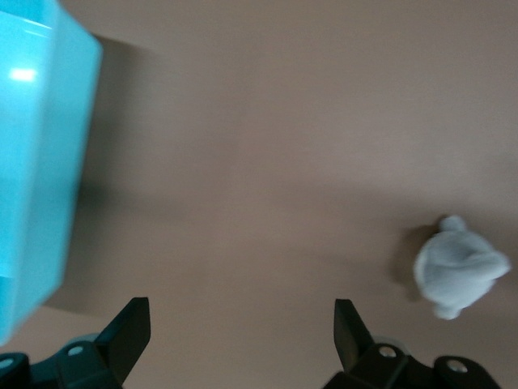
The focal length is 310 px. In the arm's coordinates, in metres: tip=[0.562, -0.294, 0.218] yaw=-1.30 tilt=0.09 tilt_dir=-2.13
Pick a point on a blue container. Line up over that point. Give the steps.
Blue container: pixel (49, 56)
Spot straight below the gripper: (242, 221)
Gap right in the picture ≈ -0.151 m
Gap up in the picture ≈ 0.165 m
Picture right, in the arm's axes = (cos(yaw), sin(yaw)) = (cos(-1.30), sin(-1.30)) = (0.267, -0.964)
Picture up, in the arm's axes = (-sin(yaw), cos(yaw)) = (0.964, 0.267)
Move = gap right × picture right + gap up × picture up = -0.151 × (0.267, -0.964) + 0.165 × (0.964, 0.267) = (0.119, 0.190) m
New position = tip + move = (0.562, -0.294) + (0.119, 0.190) = (0.681, -0.104) m
Distance to move = √(0.119² + 0.190²) = 0.224 m
Lined up already (within 0.02 m)? 0.224 ≥ 0.02, so no
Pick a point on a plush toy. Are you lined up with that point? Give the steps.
Plush toy: pixel (457, 267)
Spot straight below the gripper: (242, 221)
Gap right in the picture ≈ 0.252 m
Gap up in the picture ≈ -0.056 m
Picture right, in the arm's axes = (cos(yaw), sin(yaw)) = (cos(-1.30), sin(-1.30)) = (0.267, -0.964)
Picture up, in the arm's axes = (-sin(yaw), cos(yaw)) = (0.964, 0.267)
Move = gap right × picture right + gap up × picture up = 0.252 × (0.267, -0.964) + (-0.056) × (0.964, 0.267) = (0.013, -0.258) m
New position = tip + move = (0.562, -0.294) + (0.013, -0.258) = (0.575, -0.552) m
Distance to move = √(0.013² + (-0.258)²) = 0.258 m
Lined up (within 0.02 m)? 0.258 ≥ 0.02, so no
